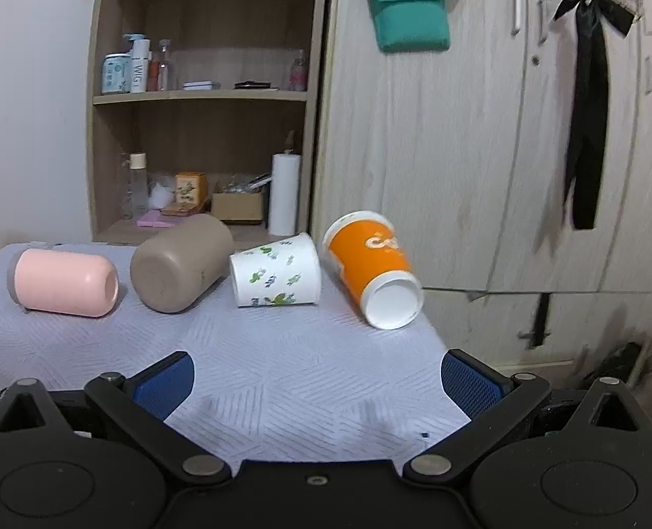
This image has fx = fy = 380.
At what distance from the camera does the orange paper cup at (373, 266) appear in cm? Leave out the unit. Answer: 37.0
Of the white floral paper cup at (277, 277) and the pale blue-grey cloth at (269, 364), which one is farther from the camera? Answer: white floral paper cup
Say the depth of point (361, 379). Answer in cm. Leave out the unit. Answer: 29.3
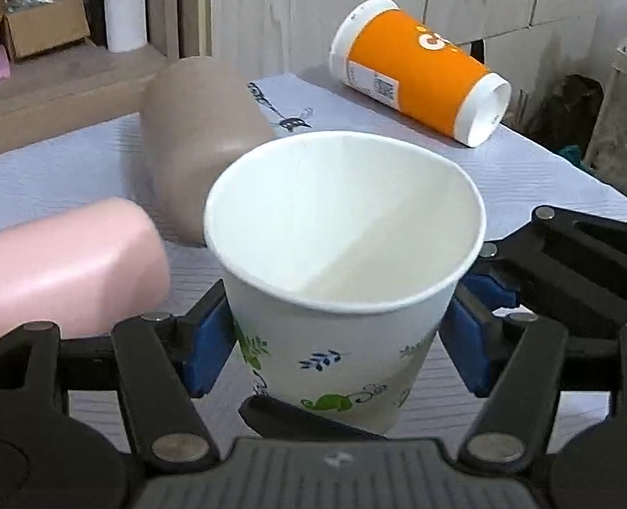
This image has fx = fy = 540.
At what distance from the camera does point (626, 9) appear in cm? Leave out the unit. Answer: 113.5
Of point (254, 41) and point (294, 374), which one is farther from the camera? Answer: point (254, 41)
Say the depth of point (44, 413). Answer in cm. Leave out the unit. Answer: 6.6
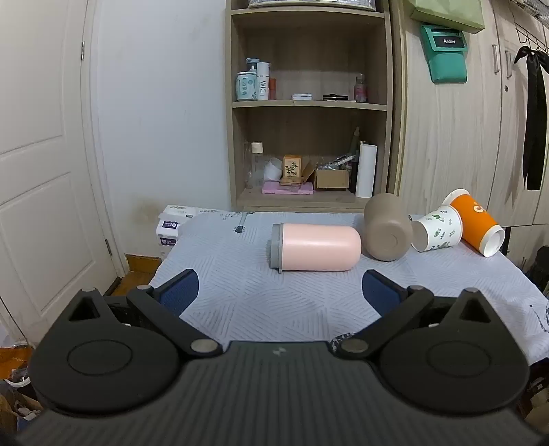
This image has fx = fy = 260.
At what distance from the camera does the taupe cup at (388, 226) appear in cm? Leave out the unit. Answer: 32.5
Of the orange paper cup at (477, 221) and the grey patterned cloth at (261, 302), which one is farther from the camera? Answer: orange paper cup
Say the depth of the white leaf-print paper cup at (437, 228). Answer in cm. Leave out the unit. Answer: 34.5
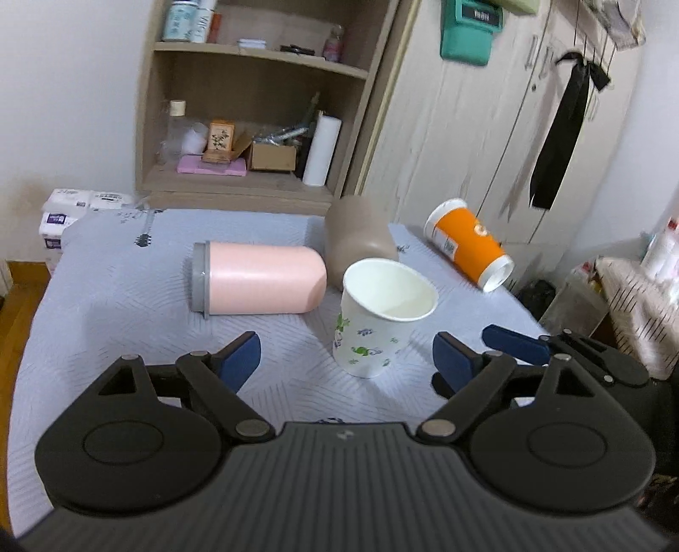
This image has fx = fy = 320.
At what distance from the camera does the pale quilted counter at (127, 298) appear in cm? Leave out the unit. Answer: 23.7
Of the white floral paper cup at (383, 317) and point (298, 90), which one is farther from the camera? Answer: point (298, 90)
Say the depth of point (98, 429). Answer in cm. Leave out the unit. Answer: 4.7
